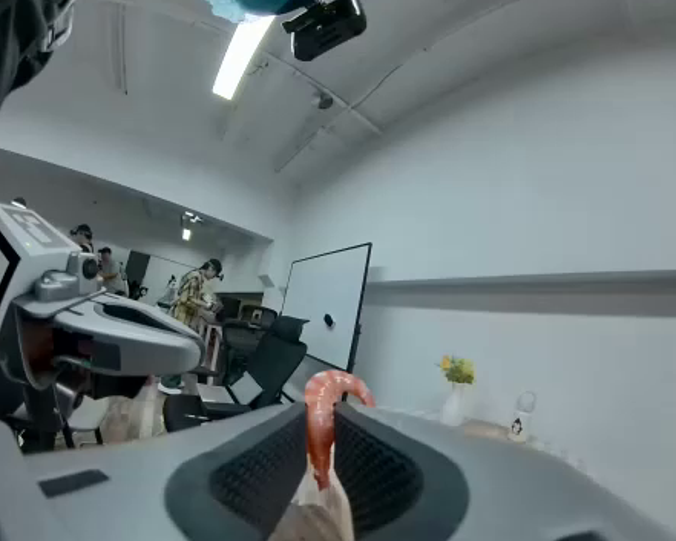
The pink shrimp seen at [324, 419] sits 100 mm from the camera.
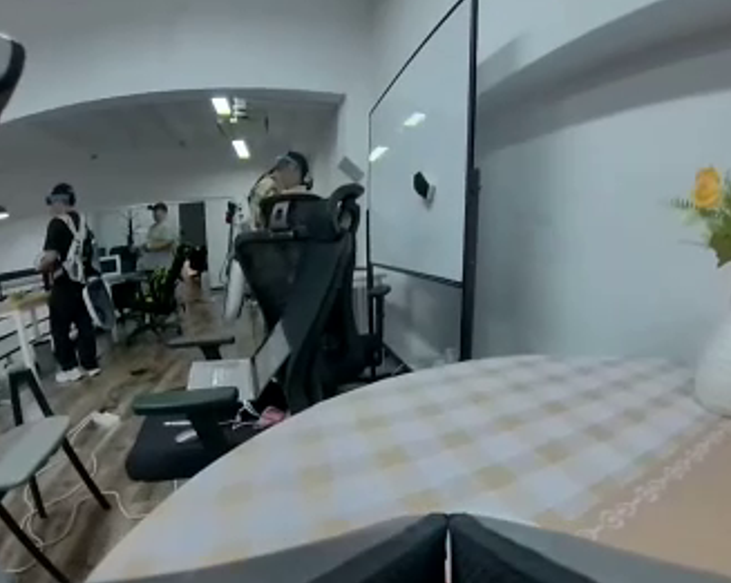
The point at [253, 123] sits 4905 mm from the camera.
